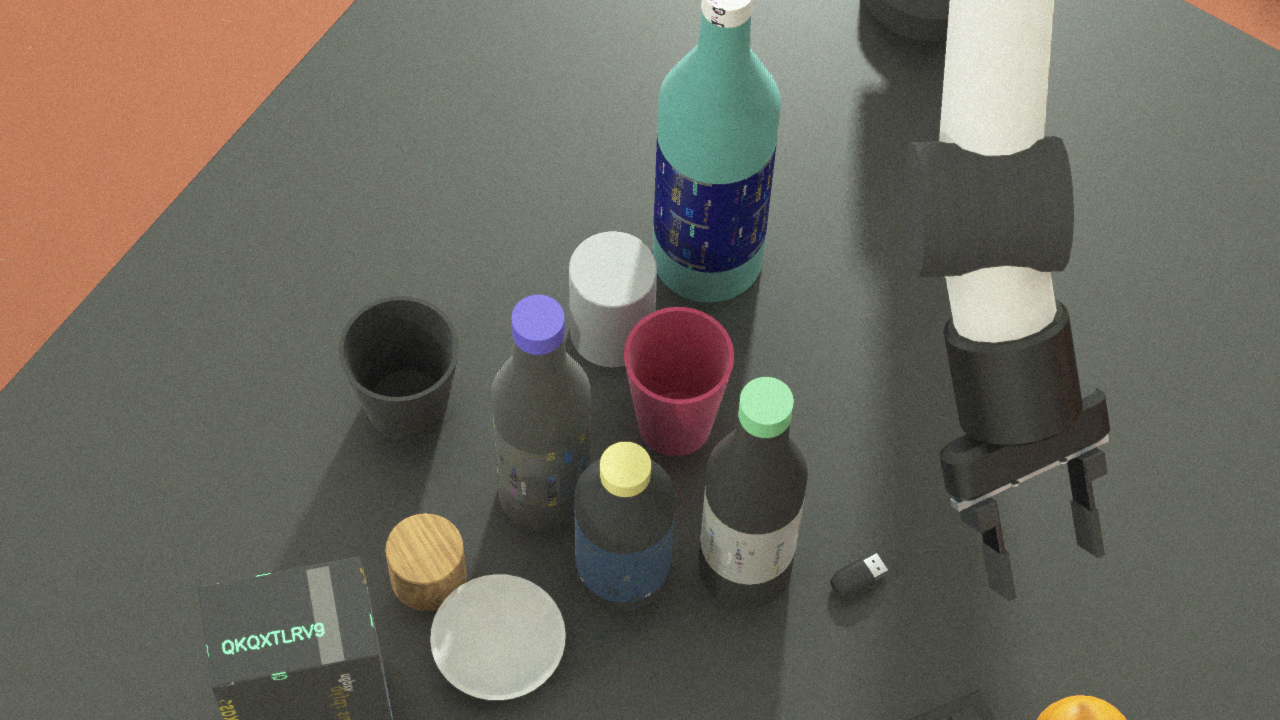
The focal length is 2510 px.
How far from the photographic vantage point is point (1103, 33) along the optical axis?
5.946 feet

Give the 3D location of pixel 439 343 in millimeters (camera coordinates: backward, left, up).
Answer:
(-1628, 130, 11)

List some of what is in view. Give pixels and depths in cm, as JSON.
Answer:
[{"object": "bowl", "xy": [498, 637], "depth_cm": 158.0}, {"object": "bottle", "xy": [715, 160], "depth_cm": 154.6}]

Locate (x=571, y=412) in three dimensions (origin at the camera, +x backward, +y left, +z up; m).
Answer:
(-1.494, 0.041, -0.031)

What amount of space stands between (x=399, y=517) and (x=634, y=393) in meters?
0.176

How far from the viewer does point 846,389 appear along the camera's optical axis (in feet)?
5.485

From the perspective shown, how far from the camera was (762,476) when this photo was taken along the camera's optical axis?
4.762 ft

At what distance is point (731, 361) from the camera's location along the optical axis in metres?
1.572

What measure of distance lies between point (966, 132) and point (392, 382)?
1.544ft

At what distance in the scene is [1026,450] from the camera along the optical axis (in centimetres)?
144.5

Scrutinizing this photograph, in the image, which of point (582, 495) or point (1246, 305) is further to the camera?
point (1246, 305)

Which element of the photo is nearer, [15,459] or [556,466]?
[556,466]

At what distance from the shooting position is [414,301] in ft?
5.279

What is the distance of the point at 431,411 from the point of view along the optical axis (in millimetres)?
1614

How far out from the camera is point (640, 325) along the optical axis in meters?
1.584

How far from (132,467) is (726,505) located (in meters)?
0.414

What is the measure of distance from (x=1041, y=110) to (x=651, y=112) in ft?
1.467
